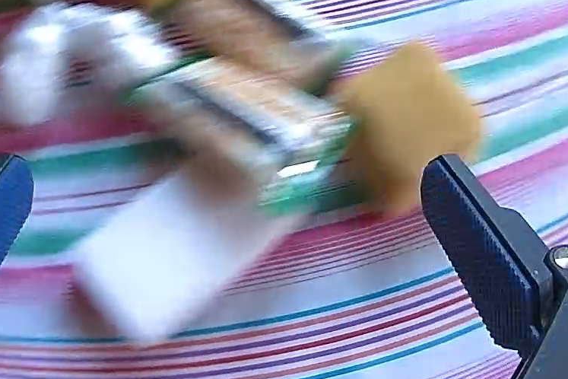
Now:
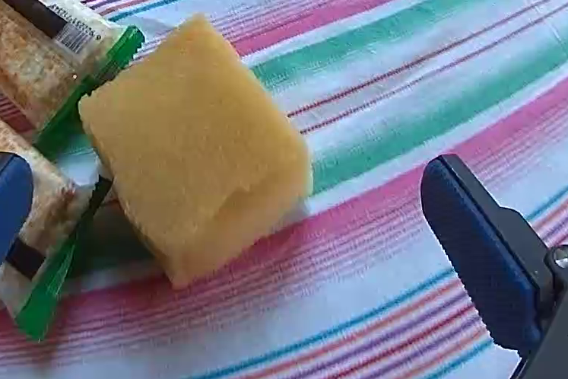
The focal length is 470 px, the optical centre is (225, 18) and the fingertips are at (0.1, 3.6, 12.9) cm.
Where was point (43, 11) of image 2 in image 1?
[281, 18]
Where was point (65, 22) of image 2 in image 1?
[300, 29]
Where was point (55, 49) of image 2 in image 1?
[295, 48]
